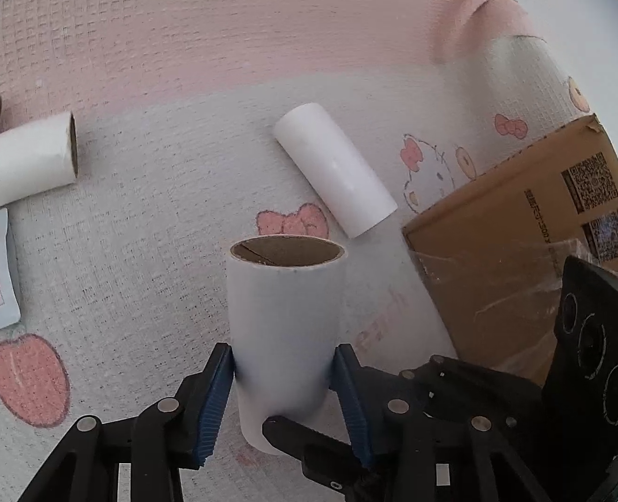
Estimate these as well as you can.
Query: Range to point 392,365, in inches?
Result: 7.9 in.
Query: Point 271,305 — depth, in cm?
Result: 8.6 cm.
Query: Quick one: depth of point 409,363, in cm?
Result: 20.9 cm.
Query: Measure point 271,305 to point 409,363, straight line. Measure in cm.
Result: 17.0 cm.
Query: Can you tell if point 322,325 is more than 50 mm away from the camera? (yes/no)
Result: Yes.
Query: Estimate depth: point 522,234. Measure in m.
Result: 0.155 m.
